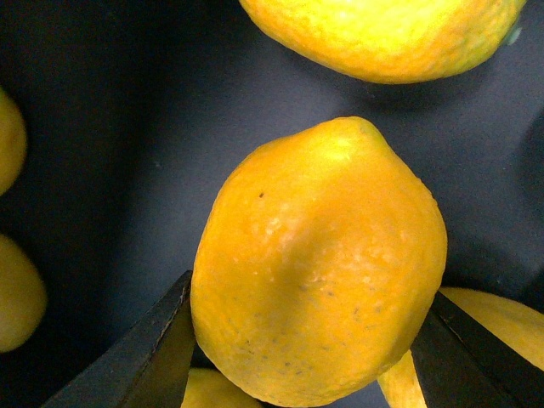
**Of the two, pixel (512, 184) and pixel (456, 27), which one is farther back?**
pixel (512, 184)

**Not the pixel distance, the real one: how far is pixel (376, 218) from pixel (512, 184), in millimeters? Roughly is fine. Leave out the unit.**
88

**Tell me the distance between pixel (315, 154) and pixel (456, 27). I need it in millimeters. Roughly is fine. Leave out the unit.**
48

